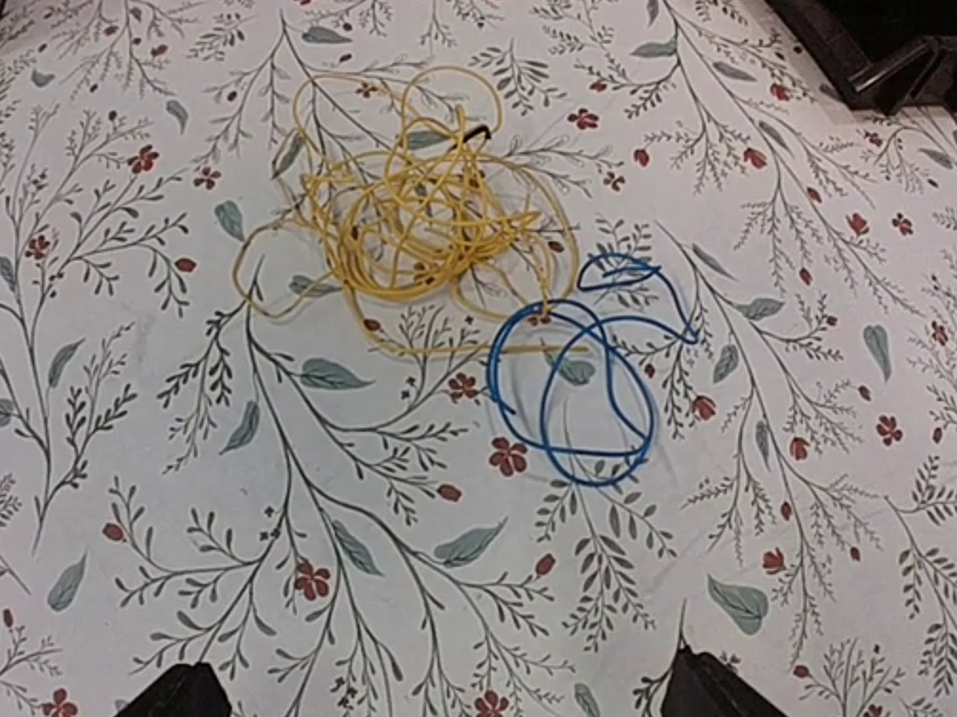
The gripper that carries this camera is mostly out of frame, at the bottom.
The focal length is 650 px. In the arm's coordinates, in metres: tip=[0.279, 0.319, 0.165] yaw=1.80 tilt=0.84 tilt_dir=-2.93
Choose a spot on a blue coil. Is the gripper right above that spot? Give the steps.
Blue coil: pixel (583, 381)
Going straight down, the gripper lands at: (430, 654)
Error right in the image ≈ 0.070 m
Error up in the image ≈ 0.114 m
Image right, in the arm's axes = (cos(yaw), sin(yaw)) = (cos(1.80), sin(1.80)) = (-0.227, 0.974)
Image up, in the arm's axes = (-sin(yaw), cos(yaw)) = (-0.974, -0.227)
Move = error right × image right + error up × image up = 0.070 × (-0.227, 0.974) + 0.114 × (-0.974, -0.227) = (-0.127, 0.042) m
New position = tip + move = (0.279, 0.319) + (-0.127, 0.042) = (0.152, 0.361) m
Distance to move = √((-0.127)² + 0.042²) = 0.134 m
Lined up (within 0.02 m)? 0.134 ≥ 0.02, so no
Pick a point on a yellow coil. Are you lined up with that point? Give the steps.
Yellow coil: pixel (394, 221)
Going straight down, the gripper lands at: (430, 654)
Error right in the image ≈ -0.014 m
Error up in the image ≈ 0.198 m
Image right, in the arm's axes = (cos(yaw), sin(yaw)) = (cos(1.80), sin(1.80)) = (-0.227, 0.974)
Image up, in the arm's axes = (-sin(yaw), cos(yaw)) = (-0.974, -0.227)
Move = error right × image right + error up × image up = -0.014 × (-0.227, 0.974) + 0.198 × (-0.974, -0.227) = (-0.190, -0.059) m
New position = tip + move = (0.279, 0.319) + (-0.190, -0.059) = (0.089, 0.260) m
Distance to move = √((-0.190)² + (-0.059)²) = 0.199 m
Lined up (within 0.02 m)? 0.199 ≥ 0.02, so no
